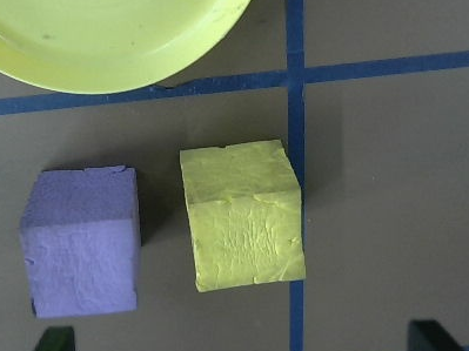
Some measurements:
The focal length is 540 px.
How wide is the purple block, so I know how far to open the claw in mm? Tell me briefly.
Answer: Roughly 61 mm.
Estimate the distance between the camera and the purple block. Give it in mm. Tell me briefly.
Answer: Close to 281 mm.
